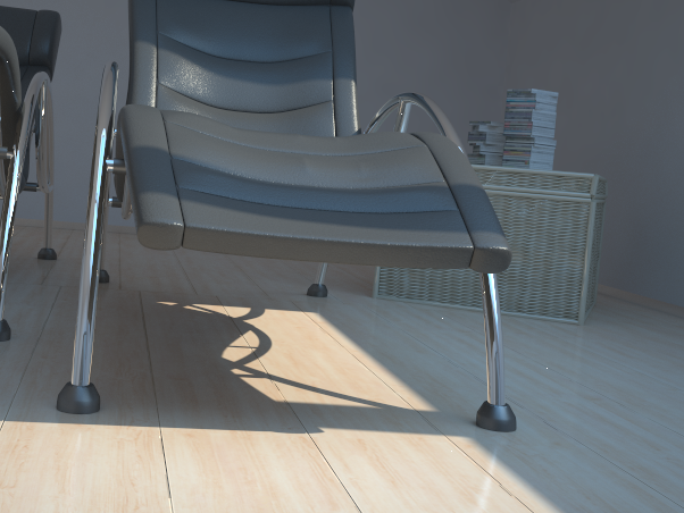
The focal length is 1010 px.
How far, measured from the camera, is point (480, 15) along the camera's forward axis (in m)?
5.81

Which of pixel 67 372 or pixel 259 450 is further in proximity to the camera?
pixel 67 372

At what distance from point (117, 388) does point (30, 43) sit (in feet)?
6.72

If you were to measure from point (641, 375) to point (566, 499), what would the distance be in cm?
118

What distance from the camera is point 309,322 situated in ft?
9.64

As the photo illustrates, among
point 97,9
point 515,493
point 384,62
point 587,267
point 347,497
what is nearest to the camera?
point 347,497

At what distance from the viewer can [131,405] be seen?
1.79 m

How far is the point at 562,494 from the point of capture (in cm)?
153

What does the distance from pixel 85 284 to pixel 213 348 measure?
663mm

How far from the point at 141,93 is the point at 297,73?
49cm

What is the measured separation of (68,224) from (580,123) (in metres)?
2.73

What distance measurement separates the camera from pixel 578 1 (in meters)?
4.98

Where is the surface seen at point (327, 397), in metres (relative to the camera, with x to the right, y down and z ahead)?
(-0.03, 0.28, 2.01)

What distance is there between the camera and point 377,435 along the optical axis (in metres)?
1.76

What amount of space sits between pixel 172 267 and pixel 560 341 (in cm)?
168

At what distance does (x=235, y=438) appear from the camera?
1.65 m

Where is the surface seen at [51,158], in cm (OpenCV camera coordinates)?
(-105, -35, 359)

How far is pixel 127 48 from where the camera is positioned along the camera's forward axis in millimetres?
5401

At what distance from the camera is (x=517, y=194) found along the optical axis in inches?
137

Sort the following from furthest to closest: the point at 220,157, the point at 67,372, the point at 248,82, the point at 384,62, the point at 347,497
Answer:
the point at 384,62, the point at 248,82, the point at 67,372, the point at 220,157, the point at 347,497

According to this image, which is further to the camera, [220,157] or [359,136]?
[359,136]

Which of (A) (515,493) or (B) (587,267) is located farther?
(B) (587,267)

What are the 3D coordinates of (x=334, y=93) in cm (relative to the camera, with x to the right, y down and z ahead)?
(-2, -48, 296)
